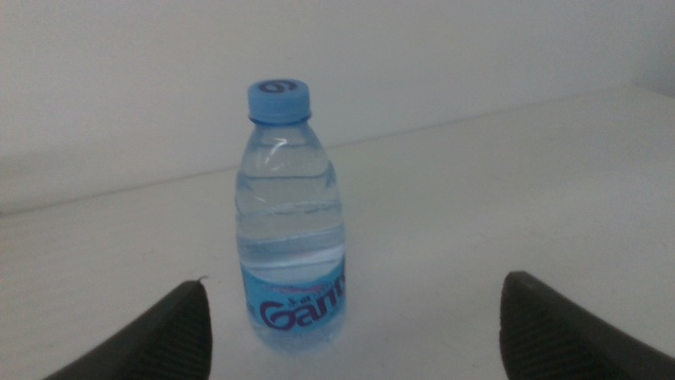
What distance is the bottle near (289, 207) from the robot's fingertips (centimetres)? -> 12.5
